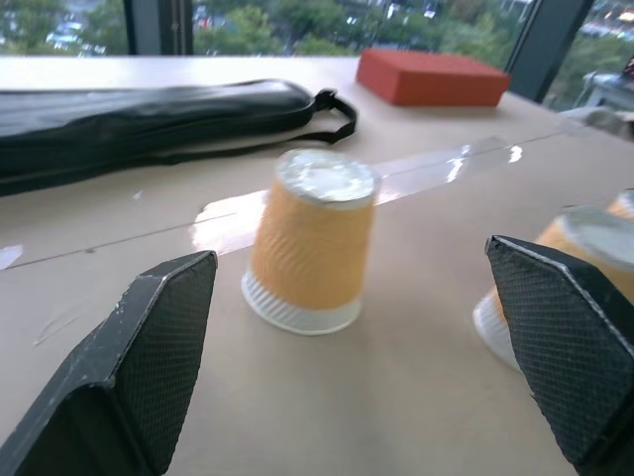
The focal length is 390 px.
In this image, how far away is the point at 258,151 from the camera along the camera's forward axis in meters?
0.40

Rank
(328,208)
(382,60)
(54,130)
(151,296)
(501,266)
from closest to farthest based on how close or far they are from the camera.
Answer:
(151,296) < (501,266) < (328,208) < (54,130) < (382,60)

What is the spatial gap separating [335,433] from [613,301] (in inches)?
5.74

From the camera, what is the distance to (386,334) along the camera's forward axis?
0.762 ft

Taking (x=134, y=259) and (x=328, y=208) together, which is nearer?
(x=328, y=208)

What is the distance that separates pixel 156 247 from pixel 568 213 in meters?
0.25

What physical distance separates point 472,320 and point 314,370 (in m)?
0.11

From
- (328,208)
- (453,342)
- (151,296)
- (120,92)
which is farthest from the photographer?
(120,92)

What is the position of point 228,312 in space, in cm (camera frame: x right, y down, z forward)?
(-5.2, 4.2, 22.6)

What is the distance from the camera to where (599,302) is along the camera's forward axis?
2.51 inches

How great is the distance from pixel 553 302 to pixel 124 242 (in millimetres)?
257

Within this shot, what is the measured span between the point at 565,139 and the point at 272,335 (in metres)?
0.59

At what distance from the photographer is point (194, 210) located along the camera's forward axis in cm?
30.6

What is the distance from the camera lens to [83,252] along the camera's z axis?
9.69 inches

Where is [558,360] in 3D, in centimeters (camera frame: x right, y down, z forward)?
(4.5, 2.2, 7.2)

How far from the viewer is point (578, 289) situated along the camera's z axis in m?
0.07

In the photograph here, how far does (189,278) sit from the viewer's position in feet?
0.28

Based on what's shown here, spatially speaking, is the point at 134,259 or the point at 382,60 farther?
the point at 382,60

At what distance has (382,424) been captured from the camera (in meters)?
0.19

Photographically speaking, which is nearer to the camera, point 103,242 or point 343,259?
point 343,259

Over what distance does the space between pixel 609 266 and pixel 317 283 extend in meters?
0.15

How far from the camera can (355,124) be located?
46.3 cm

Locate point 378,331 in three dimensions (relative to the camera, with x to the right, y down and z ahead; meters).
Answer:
(0.036, 0.055, 0.233)
